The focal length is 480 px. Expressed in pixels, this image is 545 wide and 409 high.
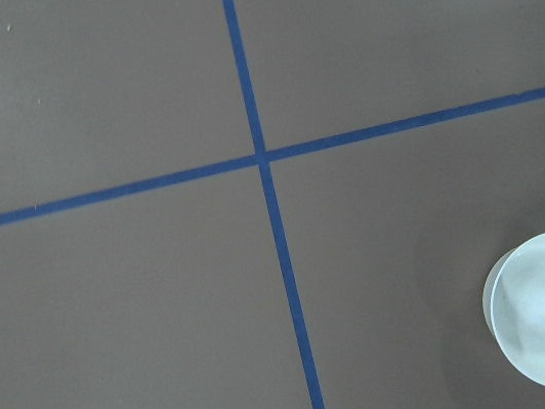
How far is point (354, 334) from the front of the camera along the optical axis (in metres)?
0.406

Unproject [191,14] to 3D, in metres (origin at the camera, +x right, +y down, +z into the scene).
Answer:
(-0.074, -0.172, 0.433)

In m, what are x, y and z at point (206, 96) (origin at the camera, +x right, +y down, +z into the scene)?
(-0.059, -0.096, 0.426)

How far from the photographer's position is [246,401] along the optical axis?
40.3cm

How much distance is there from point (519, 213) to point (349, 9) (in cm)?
23.5

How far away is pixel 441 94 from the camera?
0.421 metres

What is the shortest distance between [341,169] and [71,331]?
10.72 inches

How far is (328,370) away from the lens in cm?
40.4

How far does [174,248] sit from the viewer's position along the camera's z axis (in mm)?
416

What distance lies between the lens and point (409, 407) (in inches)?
15.71

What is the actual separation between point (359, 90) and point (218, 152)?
136mm

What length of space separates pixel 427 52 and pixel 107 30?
0.952 ft

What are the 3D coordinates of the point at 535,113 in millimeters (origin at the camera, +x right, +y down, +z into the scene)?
(232, -81, 417)

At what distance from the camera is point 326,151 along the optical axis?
0.419 meters

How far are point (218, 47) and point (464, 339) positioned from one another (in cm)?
33.3

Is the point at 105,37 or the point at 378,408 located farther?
the point at 105,37

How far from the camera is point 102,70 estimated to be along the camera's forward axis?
1.414 feet

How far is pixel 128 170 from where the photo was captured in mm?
423

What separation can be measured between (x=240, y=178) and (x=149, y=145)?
87 millimetres
